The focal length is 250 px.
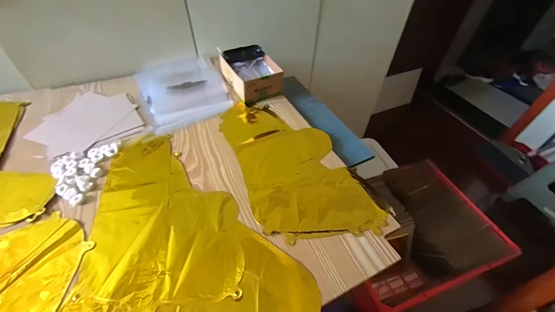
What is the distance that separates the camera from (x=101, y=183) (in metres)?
0.515

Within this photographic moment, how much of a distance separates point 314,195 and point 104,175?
437mm

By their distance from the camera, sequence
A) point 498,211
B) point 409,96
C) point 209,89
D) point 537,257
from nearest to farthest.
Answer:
point 209,89 → point 537,257 → point 498,211 → point 409,96

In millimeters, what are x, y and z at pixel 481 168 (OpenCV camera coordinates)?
(1335, 81, 1648)

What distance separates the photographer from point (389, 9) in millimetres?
1264

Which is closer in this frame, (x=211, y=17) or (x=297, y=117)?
(x=297, y=117)

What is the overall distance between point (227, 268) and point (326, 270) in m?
0.158

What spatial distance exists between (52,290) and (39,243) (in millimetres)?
98

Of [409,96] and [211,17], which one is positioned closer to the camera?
[211,17]

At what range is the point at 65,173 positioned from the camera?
519 mm

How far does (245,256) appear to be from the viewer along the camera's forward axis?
412 mm

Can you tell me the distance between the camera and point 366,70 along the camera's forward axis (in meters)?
1.528

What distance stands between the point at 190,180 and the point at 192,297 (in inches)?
8.82

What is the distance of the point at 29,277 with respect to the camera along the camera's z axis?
390 millimetres

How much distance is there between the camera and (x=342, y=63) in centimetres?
162.9

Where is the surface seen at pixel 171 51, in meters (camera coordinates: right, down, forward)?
(-0.443, -0.439, 1.052)

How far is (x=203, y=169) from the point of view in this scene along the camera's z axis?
54.1cm

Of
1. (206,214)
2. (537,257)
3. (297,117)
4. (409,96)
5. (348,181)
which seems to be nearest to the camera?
(206,214)

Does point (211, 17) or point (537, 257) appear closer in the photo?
point (211, 17)

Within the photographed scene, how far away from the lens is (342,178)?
20.41 inches

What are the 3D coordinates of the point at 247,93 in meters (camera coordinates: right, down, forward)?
(-0.080, -0.169, 0.677)

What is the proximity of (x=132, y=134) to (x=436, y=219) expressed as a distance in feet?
2.933

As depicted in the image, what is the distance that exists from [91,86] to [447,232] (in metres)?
1.148
